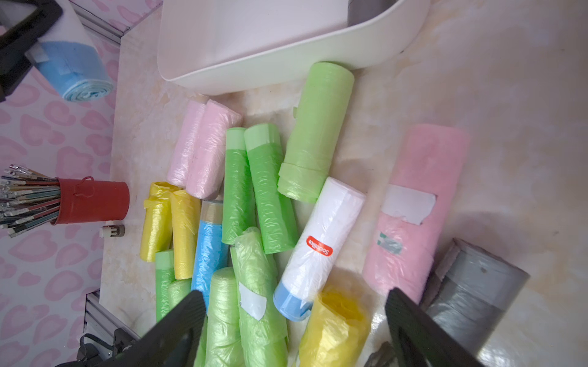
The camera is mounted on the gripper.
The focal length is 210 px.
For a grab at the centre of this view, which way would the grab be too far relative to the pink roll @ (433, 150), left or right? -> Left
Someone faces the lens and wants the pink roll @ (433, 150). Starting from the yellow roll @ (184, 203), which way should they reach, their left or right? -> Left
Which wording, farther from or closer to, turns 'the pink roll @ (433, 150) is ___ the lens than the yellow roll @ (184, 203)' into a correct statement? -> Closer to
A shout from the camera bounces off each object. Which of the pink roll @ (433, 150) or the yellow roll @ (184, 203) sends its echo back quicker? -> The pink roll
Would pulling the yellow roll @ (184, 203) to the right bring it closer to the centre of the photo? -> Yes
